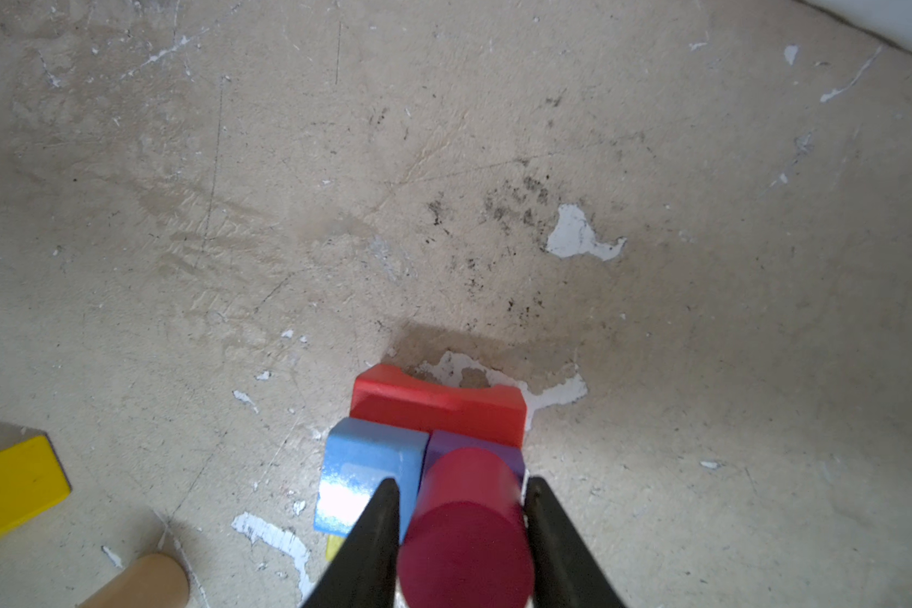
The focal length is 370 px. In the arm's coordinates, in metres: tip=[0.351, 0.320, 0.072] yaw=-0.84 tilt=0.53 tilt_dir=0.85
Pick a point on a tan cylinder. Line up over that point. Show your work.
Tan cylinder: at (147, 594)
Where the gripper would land: (455, 500)
Error right in the picture ≈ -0.126 m
Error up in the picture ≈ -0.059 m
Picture right, in the arm's axes = (cos(yaw), sin(yaw)) = (cos(-0.84), sin(-0.84)) = (0.667, -0.745)
Picture up, in the arm's axes = (-sin(yaw), cos(yaw)) = (0.745, 0.667)
Move = error right · picture right + error up · picture up = -0.126 · (0.667, -0.745) + (-0.059) · (0.745, 0.667) = (-0.128, 0.055) m
Target = tip + move = (0.351, 0.320) + (-0.128, 0.055) = (0.223, 0.375) m
Distance to move = √((-0.128)² + 0.055²) = 0.139 m
Already lined up (within 0.02 m)? 0.139 ≥ 0.02, so no
